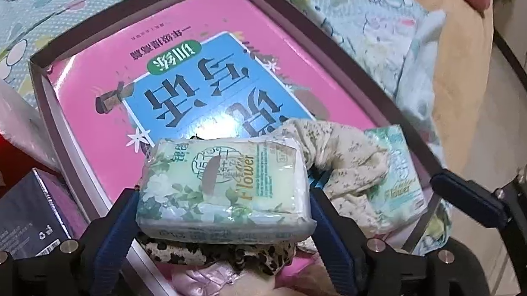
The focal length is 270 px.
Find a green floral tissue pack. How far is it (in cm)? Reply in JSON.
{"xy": [224, 191], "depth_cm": 10.5}
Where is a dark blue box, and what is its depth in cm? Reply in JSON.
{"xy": [15, 221], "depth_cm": 9.9}
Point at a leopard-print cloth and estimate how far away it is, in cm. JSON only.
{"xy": [222, 254], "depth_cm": 12.3}
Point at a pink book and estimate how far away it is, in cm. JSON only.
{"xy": [246, 17], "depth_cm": 24.3}
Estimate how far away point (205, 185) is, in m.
0.107
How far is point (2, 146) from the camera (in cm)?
10.2
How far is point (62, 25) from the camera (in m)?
0.239
